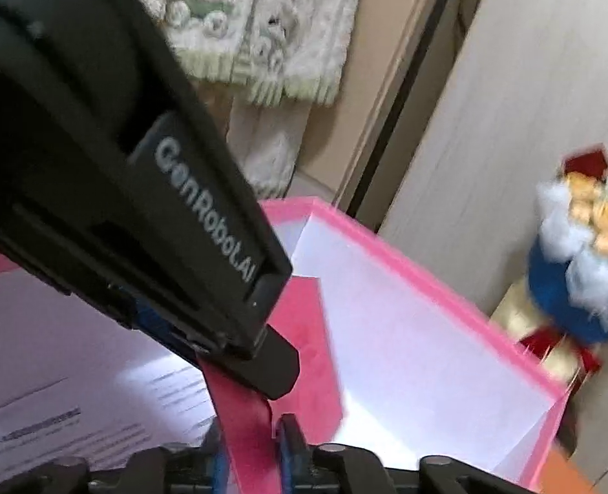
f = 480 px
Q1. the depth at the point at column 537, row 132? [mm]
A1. 797 mm

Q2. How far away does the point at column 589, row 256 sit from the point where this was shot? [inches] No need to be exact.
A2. 21 in

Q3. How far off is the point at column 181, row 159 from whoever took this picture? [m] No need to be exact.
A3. 0.07 m

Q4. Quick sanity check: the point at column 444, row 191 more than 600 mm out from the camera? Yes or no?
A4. Yes

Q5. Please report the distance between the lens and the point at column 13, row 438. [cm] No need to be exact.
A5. 20 cm

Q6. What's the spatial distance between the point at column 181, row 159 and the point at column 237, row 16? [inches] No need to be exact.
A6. 35 in

